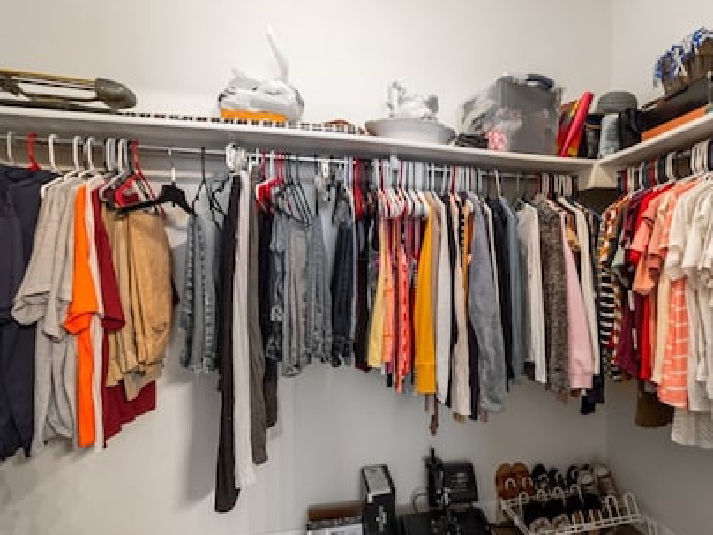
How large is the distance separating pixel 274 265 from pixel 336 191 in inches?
13.8

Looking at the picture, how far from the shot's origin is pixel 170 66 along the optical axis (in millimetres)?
1763

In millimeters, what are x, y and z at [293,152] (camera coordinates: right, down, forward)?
(-215, -442, 1599)

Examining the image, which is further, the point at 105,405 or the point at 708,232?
the point at 105,405

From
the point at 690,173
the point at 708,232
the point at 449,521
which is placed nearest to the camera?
the point at 708,232

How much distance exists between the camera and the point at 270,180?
141 centimetres

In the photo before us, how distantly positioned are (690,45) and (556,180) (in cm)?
65

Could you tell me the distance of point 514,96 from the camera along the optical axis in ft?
5.01

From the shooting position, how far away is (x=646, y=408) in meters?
1.25

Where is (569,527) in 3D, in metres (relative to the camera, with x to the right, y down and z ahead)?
(0.95, 1.14, 1.51)

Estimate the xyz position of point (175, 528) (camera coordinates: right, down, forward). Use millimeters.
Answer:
(-729, 1111, 1739)

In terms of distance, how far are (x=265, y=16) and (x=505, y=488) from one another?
242cm

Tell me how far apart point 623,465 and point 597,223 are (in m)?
1.34

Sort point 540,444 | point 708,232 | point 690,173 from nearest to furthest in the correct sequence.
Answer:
point 708,232 → point 690,173 → point 540,444

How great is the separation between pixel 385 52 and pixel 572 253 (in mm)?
1242

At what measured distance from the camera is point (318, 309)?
134 centimetres

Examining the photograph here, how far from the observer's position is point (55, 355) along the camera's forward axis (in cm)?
129

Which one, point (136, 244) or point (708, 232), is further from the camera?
point (136, 244)

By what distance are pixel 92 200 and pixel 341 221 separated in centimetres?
74

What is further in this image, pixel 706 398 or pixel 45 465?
pixel 45 465

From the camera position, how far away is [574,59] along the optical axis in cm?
192

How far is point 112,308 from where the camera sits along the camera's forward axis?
51.0 inches

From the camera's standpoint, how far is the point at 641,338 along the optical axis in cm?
115
